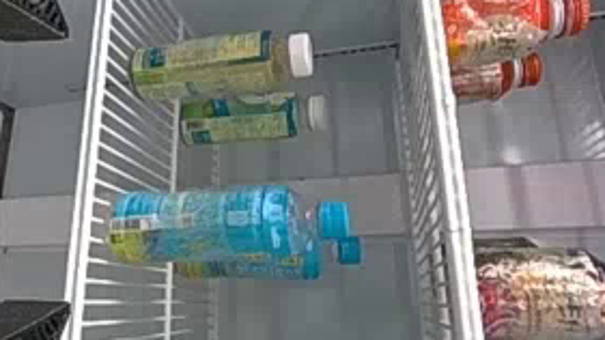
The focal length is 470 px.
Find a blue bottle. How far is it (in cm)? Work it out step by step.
Pixel: (192, 227)
Endpoints: (110, 228), (347, 218)
Size in the image = √((347 - 110)² + (228 - 218)²) = 237 px
Physical size ≈ 20.1 cm
Distance from the camera = focal length × physical size / size in the image = 470 × 20.1 / 237 = 39.9 cm
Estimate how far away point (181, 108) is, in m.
0.59
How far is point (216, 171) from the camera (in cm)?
72.2
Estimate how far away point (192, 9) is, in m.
0.61
